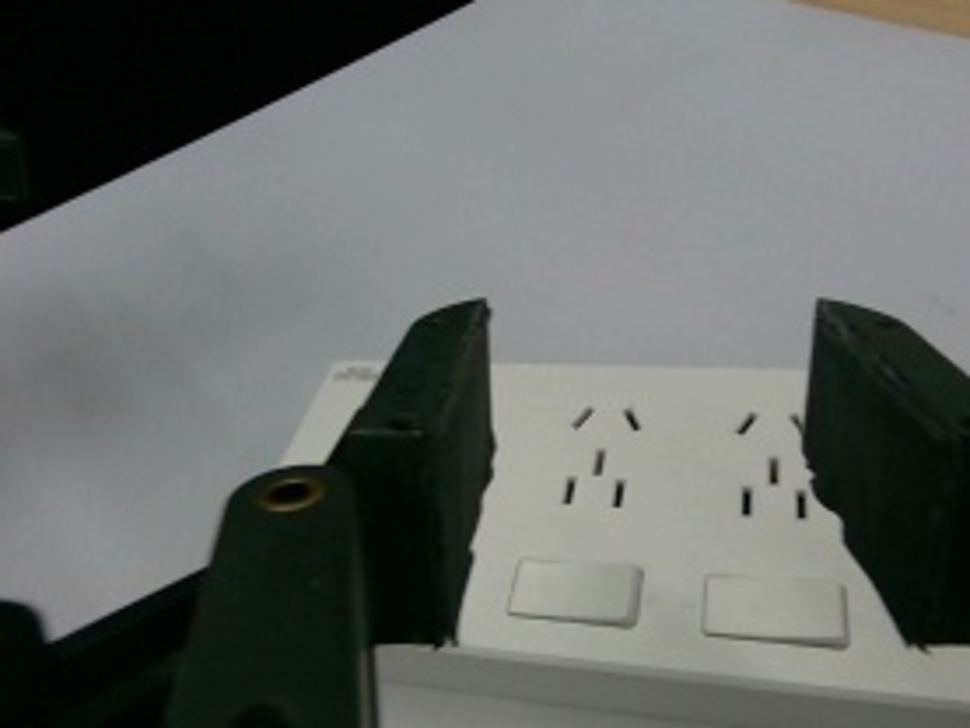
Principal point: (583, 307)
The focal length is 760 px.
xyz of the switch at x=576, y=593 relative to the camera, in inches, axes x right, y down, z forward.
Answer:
(-0.1, 2.5, 6.7)
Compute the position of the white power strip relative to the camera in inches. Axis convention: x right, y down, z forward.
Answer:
(0.8, 2.5, 6.5)
